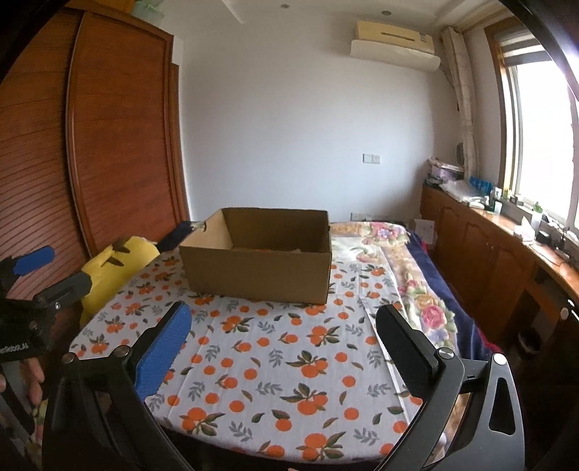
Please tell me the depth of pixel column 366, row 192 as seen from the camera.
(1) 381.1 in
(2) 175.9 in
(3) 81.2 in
3
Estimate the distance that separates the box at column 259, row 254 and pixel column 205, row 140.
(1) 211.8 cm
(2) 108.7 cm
1
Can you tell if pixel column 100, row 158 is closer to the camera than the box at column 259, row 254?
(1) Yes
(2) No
2
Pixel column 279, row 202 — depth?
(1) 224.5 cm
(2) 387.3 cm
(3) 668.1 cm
1
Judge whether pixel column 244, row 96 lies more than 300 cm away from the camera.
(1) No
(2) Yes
1
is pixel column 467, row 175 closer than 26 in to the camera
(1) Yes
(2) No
2
